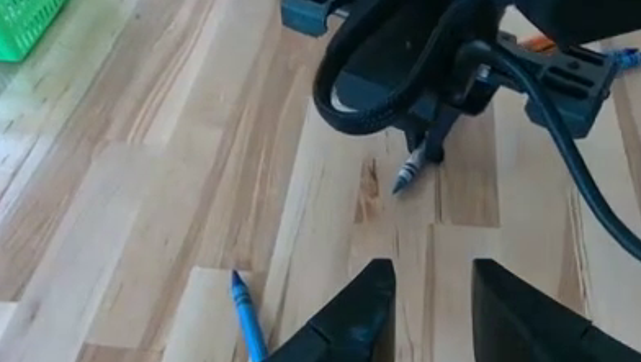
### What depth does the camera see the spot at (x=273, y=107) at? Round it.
I'd estimate 15 inches.

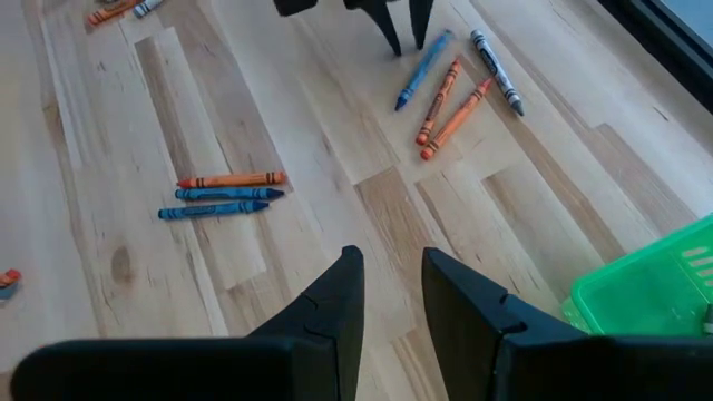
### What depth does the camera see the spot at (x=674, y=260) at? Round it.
I'd estimate 10 inches.

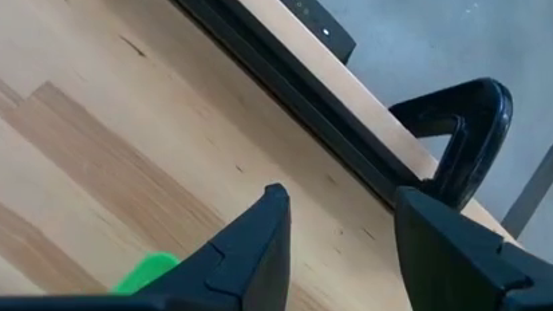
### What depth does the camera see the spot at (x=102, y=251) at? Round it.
I'd estimate 8 inches.

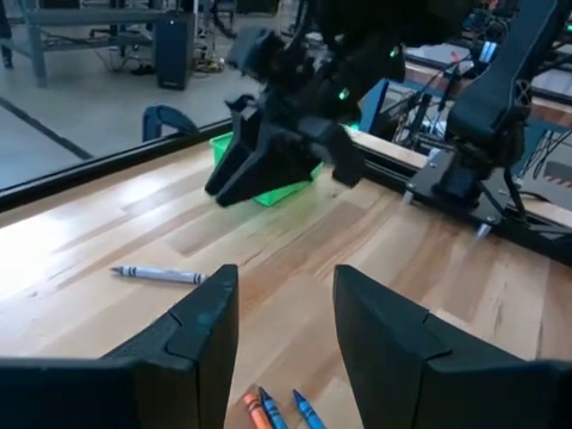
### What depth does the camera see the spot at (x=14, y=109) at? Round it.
I'd estimate 102 inches.

